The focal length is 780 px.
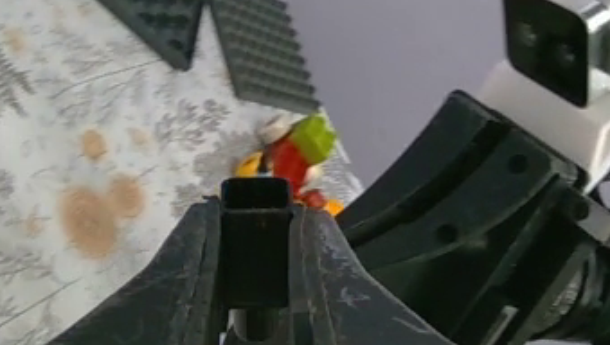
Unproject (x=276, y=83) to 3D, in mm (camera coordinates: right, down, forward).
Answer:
(-27, -82, 707)

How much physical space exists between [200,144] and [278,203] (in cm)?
45.0

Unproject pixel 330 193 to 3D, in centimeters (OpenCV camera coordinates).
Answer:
(2.2, 1.8, 71.5)

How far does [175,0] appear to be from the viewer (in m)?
0.614

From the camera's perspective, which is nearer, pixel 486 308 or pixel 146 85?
pixel 486 308

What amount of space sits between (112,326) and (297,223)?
0.154 feet

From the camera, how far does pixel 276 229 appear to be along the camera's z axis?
134mm

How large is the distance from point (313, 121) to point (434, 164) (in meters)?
0.380

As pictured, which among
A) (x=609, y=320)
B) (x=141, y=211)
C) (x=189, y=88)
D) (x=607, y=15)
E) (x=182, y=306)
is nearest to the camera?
(x=182, y=306)

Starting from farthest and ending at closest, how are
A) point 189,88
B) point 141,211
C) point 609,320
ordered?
1. point 189,88
2. point 141,211
3. point 609,320

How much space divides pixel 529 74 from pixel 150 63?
13.77 inches

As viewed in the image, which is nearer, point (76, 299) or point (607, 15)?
point (607, 15)

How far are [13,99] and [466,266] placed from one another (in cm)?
29.7

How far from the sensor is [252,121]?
2.160ft

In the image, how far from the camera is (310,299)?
3.77 inches

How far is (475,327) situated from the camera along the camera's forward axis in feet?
0.886

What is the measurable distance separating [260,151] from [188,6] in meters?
0.134

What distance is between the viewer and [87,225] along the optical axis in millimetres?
454

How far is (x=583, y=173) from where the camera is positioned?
0.882 feet

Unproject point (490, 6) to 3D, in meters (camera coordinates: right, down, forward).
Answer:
(0.178, -0.162, 0.746)

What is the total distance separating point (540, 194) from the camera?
0.258 meters

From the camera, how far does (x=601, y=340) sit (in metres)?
0.344

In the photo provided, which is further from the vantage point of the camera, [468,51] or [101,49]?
[468,51]
